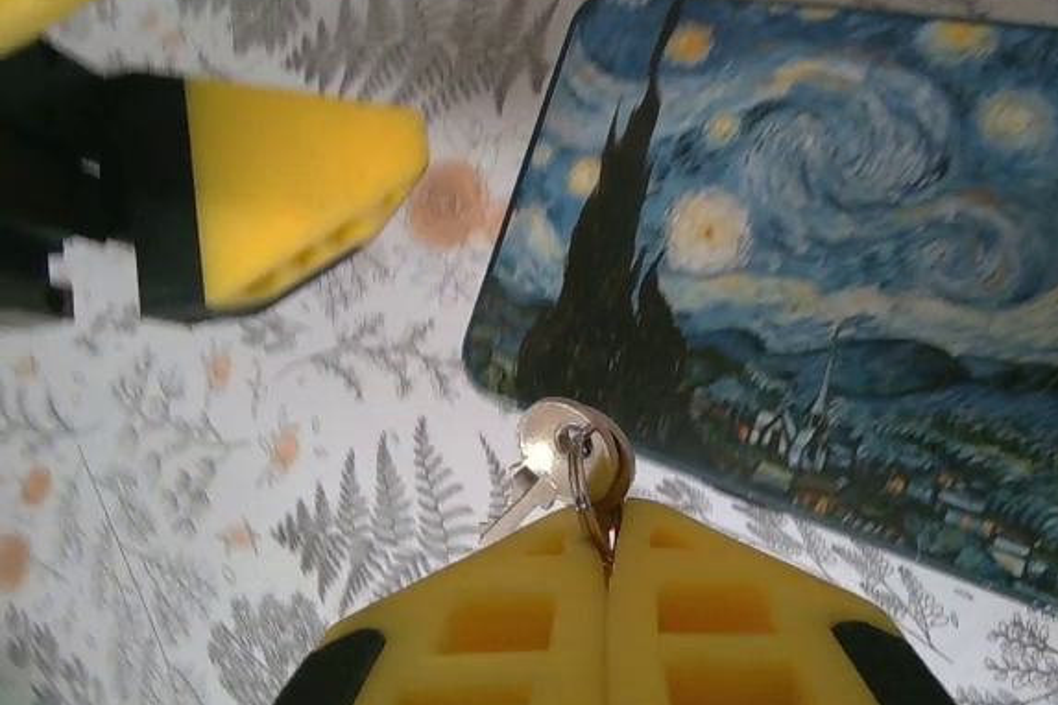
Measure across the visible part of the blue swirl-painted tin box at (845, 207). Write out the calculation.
True span ~ 12.7 cm
Endpoints: (817, 519), (864, 12)
Span in pixels = sqrt((864 - 817)**2 + (519 - 12)**2) = 509 px
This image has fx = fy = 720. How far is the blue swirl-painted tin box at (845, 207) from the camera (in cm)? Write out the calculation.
Depth = focal length * true span / span in pixels = 720 * 12.7 / 509 = 18.0 cm
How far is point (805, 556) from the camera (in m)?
0.232
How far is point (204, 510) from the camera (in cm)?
32.8
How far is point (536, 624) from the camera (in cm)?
7.3
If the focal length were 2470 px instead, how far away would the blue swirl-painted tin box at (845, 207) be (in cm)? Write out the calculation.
Depth = focal length * true span / span in pixels = 2470 * 12.7 / 509 = 61.6 cm
